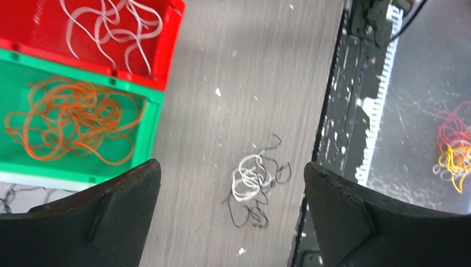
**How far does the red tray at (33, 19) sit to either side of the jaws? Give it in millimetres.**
left by 244 mm

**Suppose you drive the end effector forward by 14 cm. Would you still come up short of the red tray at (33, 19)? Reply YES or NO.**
YES

